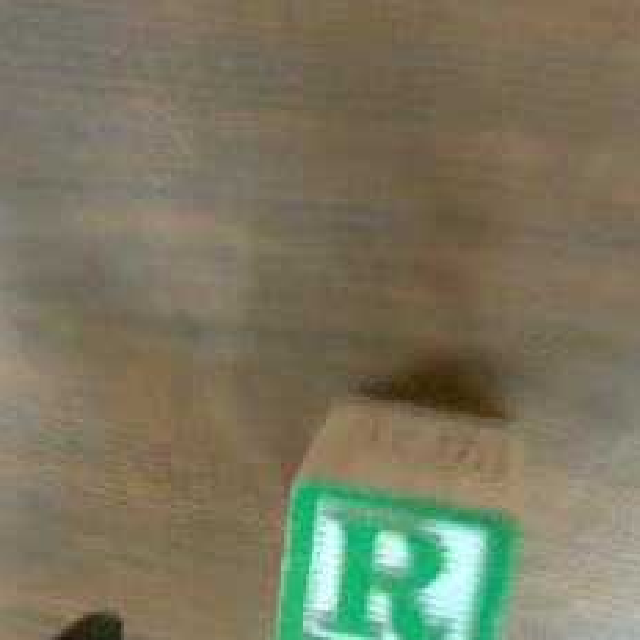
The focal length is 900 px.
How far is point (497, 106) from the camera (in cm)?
12.9
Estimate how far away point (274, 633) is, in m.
0.163
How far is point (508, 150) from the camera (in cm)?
13.1
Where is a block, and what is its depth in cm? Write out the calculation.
Location: (406, 489)
Edge pixels: (288, 527), (514, 566)
Size in the image = sqrt((514 - 288)^2 + (566 - 527)^2) = 229 px
True size ≈ 3.0 cm
Depth = focal length * true size / size in the image = 900 * 3.0 / 229 = 11.8 cm
